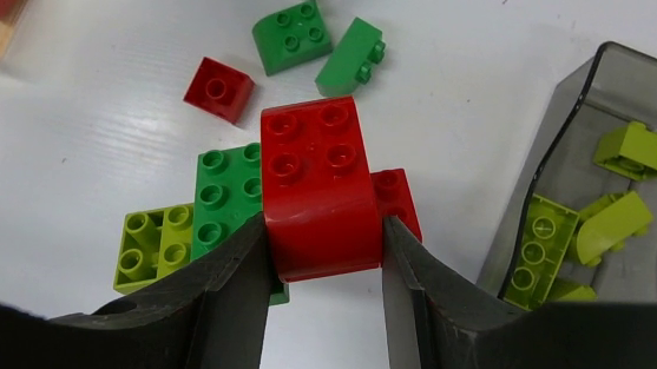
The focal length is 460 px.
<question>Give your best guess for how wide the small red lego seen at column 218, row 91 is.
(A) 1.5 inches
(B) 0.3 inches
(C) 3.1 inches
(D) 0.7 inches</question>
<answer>A</answer>
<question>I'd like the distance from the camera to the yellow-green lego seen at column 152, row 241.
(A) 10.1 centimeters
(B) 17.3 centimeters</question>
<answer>B</answer>
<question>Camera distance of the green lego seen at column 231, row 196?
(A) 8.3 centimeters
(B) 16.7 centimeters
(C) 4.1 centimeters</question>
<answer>B</answer>
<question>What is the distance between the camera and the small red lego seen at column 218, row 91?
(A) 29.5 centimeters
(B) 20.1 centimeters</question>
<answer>A</answer>
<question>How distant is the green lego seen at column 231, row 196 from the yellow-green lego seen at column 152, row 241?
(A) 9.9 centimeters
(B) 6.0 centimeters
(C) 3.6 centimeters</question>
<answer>C</answer>
